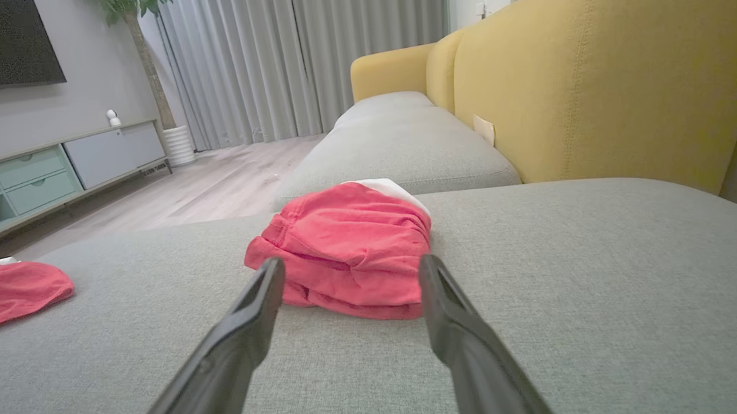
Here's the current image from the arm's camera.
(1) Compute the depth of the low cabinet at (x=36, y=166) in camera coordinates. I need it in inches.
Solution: 71.2 in
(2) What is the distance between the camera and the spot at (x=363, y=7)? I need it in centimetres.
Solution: 352.8 cm
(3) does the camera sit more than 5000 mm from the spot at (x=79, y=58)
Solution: no
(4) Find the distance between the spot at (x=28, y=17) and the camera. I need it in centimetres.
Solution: 210.4 cm
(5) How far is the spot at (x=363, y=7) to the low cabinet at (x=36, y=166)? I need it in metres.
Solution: 3.111 m
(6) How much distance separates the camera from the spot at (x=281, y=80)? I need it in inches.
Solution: 149.4 in
